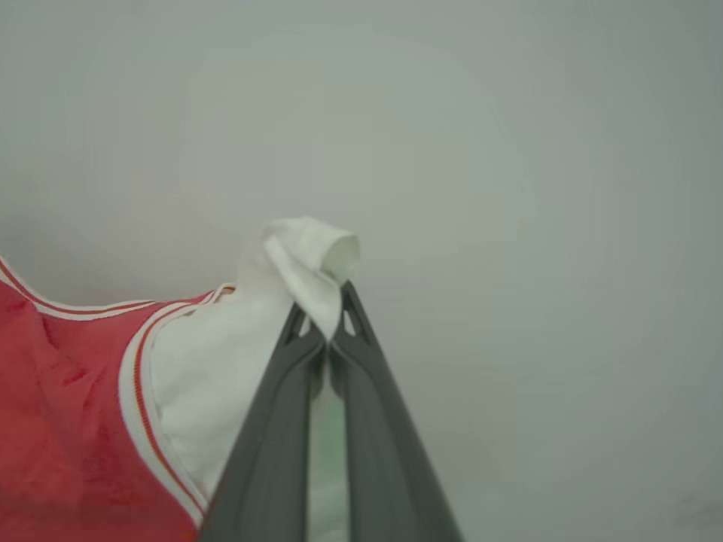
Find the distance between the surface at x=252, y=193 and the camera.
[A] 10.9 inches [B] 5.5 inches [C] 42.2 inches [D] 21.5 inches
[A]

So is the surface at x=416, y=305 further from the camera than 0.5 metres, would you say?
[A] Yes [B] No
[B]

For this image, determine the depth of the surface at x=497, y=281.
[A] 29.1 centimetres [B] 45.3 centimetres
[A]

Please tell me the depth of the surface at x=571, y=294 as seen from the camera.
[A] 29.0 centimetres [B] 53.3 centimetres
[A]

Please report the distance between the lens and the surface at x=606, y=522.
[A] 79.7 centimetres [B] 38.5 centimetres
[B]

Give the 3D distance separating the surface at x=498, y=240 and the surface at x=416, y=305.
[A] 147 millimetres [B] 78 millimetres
[B]

